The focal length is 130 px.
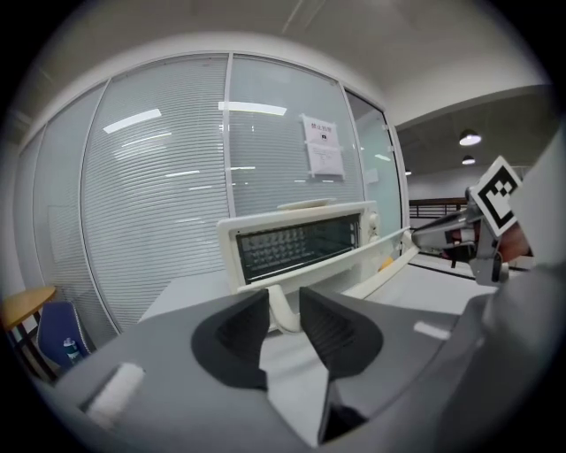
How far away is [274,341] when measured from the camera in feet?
0.752

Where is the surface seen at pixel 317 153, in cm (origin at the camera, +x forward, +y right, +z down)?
(84.3, 22.7, -49.4)

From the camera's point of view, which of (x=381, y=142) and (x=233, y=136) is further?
(x=381, y=142)

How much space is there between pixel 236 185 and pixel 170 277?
629mm

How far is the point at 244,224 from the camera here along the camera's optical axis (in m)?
0.210

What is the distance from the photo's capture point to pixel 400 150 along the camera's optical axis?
131.8cm

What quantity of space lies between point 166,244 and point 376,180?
7.717 feet

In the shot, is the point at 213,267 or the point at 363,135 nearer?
the point at 213,267

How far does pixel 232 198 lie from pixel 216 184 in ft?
0.378

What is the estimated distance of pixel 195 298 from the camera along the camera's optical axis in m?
0.395

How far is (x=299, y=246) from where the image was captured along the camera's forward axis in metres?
0.529

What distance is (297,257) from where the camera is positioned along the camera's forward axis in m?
0.508

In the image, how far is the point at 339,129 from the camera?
3.028 feet

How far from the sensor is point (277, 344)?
22.2 cm

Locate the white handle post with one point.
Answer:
(281, 312)

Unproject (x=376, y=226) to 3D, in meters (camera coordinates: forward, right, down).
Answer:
(0.331, 0.259, 0.006)

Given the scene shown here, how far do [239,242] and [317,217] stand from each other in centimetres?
15.8
